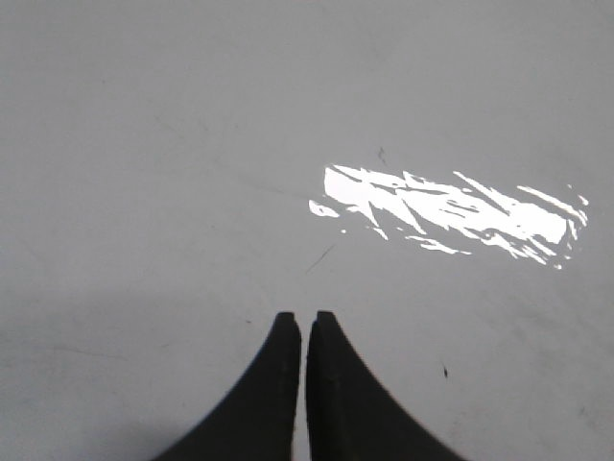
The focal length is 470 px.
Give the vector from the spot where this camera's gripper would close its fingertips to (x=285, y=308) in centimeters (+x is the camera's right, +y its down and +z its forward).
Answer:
(-0.8, 0.5, 6.7)

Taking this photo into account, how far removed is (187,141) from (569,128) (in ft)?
0.60

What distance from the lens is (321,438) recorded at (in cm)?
9.0

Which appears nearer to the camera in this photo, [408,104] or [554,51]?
[408,104]

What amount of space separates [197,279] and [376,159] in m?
0.09

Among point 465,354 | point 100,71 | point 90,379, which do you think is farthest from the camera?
point 100,71

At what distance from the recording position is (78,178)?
0.623 ft

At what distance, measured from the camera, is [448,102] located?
0.23 m

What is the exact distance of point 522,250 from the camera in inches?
8.19

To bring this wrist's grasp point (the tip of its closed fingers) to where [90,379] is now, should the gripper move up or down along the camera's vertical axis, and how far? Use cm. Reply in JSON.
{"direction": "down", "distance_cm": 2.5}

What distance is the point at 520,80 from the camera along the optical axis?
0.793ft

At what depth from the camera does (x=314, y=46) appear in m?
0.23

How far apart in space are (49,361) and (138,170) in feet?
0.25

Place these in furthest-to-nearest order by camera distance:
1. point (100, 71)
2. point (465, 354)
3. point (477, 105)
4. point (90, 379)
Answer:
point (477, 105) → point (100, 71) → point (465, 354) → point (90, 379)

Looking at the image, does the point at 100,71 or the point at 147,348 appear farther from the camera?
the point at 100,71

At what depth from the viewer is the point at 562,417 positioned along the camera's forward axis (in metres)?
0.18

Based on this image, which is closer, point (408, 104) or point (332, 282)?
point (332, 282)

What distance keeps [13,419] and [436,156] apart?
0.632ft

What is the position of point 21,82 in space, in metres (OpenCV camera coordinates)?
(-0.120, -0.054, 0.200)

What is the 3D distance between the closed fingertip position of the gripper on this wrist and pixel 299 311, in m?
0.07

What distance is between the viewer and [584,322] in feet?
0.66

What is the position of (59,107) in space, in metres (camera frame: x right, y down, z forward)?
(-0.103, -0.043, 0.199)

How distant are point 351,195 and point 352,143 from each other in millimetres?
26

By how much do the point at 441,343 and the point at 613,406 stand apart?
0.239ft

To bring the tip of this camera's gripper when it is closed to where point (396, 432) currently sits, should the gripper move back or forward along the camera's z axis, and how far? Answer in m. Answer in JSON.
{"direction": "back", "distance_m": 0.048}

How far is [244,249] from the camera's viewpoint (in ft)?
0.62

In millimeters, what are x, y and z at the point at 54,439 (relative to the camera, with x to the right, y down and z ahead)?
(-83, 75, 156)
